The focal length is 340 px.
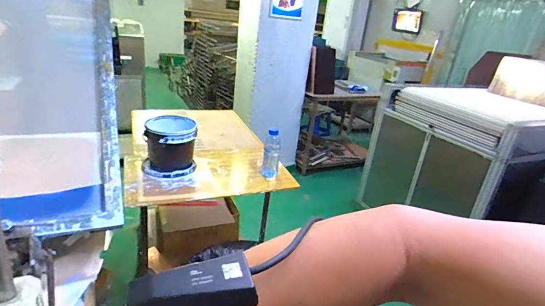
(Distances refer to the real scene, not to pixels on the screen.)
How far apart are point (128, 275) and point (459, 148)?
195.0 centimetres

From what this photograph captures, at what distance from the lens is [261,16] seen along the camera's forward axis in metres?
2.665

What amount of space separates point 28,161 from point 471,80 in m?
2.757

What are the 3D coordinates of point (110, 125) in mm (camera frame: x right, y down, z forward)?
(-516, -88, 1067)

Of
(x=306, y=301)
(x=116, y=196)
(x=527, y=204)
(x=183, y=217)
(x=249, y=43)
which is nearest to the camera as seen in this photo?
(x=306, y=301)

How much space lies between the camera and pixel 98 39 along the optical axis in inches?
46.16

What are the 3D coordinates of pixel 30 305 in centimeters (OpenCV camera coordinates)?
(-29.8, 18.8, 41.4)

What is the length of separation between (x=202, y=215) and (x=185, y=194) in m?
0.678

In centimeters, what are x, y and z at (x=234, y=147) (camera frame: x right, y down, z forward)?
(-20.6, -3.1, 182.4)

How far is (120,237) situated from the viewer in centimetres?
198.3

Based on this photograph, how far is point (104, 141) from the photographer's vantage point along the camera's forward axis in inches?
40.84

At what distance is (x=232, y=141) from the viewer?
72.42 inches

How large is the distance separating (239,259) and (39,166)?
5.283 feet

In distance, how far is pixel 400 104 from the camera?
2.191m

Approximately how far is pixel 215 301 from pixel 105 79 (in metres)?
1.108

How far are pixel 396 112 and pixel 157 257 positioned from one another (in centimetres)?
172.5

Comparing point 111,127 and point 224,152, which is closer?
point 111,127

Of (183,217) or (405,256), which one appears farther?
(183,217)

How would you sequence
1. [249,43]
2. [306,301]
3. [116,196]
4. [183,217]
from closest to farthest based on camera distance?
1. [306,301]
2. [116,196]
3. [183,217]
4. [249,43]

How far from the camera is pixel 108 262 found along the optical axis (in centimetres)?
181.7

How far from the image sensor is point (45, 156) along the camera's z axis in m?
1.479

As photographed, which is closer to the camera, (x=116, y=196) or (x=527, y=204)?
(x=116, y=196)

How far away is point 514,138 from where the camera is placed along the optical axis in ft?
5.228
